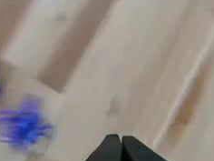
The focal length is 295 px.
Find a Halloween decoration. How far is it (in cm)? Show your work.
Position in the image: (21, 126)
Edges: (13, 107), (33, 145)
Span in the image = √((33 - 13)² + (145 - 107)²) = 43 px
Real span ≈ 2.7 cm
Depth = focal length × real span / span in the image = 295 × 2.7 / 43 = 18.5 cm
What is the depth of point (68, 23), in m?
0.183
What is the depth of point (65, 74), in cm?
18.8
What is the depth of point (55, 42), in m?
0.182
